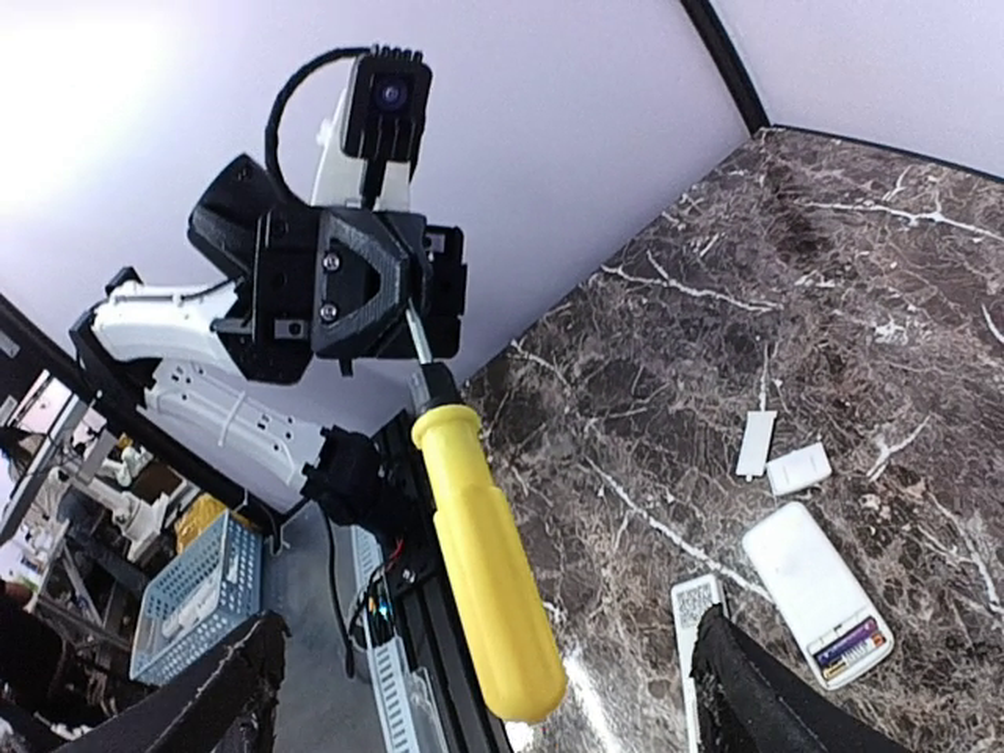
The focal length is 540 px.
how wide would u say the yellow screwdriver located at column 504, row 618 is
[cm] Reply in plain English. Side to side, the width of the yellow screwdriver located at column 504, row 618 is about 1.8 cm.
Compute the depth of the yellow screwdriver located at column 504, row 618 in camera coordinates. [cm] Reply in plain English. The z-distance from the camera to the yellow screwdriver located at column 504, row 618 is 10.7 cm.
